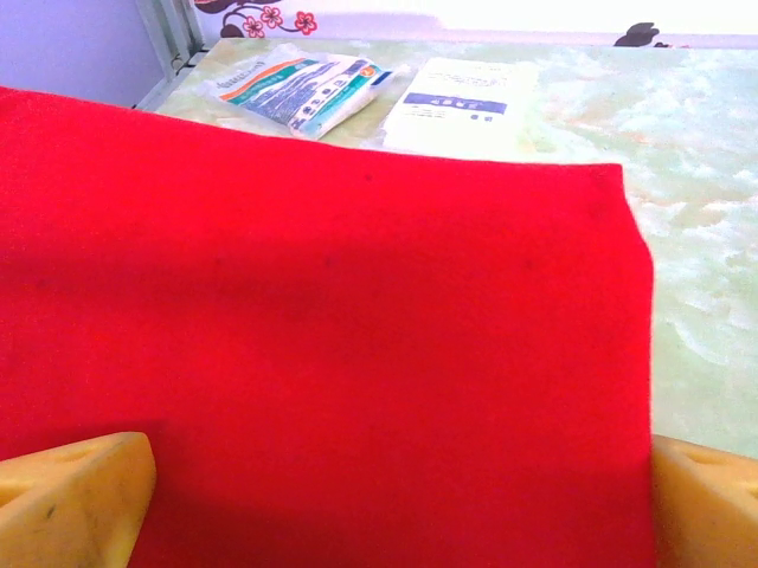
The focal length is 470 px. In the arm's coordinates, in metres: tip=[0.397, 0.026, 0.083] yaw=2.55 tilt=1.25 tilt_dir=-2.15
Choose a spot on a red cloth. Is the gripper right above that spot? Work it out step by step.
Red cloth: at (377, 357)
Spot straight below the gripper: (384, 429)
Offset right in the picture ≈ -0.001 m
Offset up in the picture ≈ 0.012 m
Picture right, in the arm's axes = (cos(yaw), sin(yaw)) = (cos(2.55), sin(2.55)) = (-0.830, 0.558)
Picture up, in the arm's axes = (-sin(yaw), cos(yaw)) = (-0.558, -0.830)
Move = offset right · picture right + offset up · picture up = -0.001 · (-0.830, 0.558) + 0.012 · (-0.558, -0.830) = (-0.006, -0.011) m
Goal = tip + move = (0.397, 0.026) + (-0.006, -0.011) = (0.391, 0.015) m
Length of the move = √((-0.006)² + (-0.011)²) = 0.013 m
Lined up (within 0.02 m)? 0.013 < 0.02, so yes
